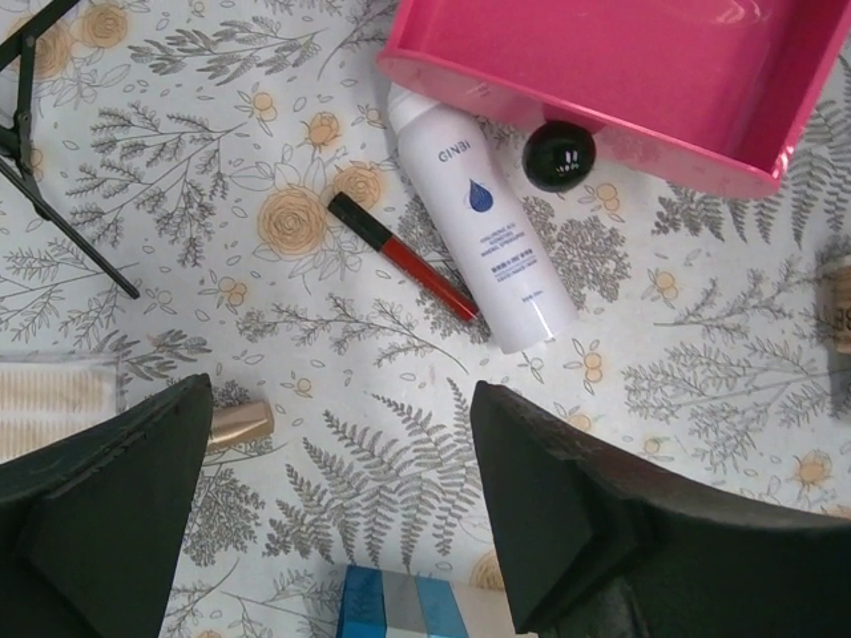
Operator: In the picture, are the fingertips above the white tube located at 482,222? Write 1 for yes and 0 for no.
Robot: 0
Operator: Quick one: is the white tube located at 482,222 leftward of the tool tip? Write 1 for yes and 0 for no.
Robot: 0
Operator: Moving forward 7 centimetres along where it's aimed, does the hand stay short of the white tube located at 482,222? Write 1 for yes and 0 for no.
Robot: 1
